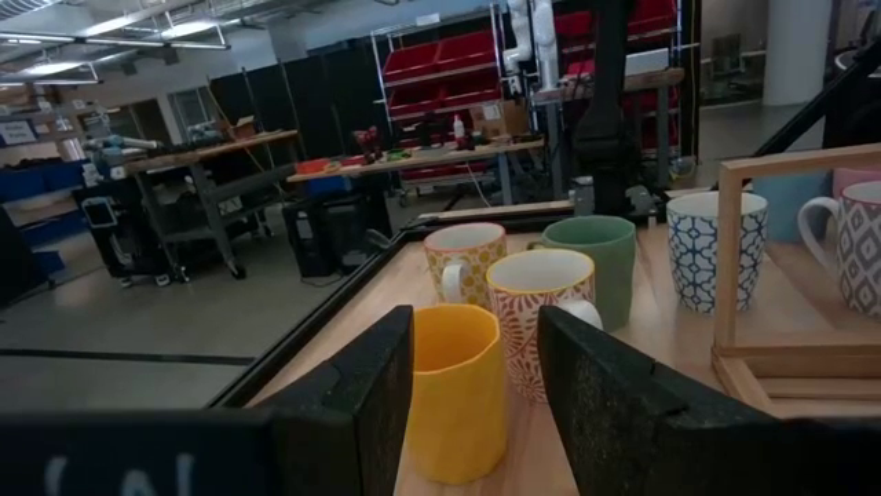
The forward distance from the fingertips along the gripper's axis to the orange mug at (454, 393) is 0.132m.
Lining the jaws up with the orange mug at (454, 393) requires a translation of 0.004m to the left and 0.120m down.
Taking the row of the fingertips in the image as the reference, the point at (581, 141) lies above it.
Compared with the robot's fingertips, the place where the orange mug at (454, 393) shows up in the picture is lower.
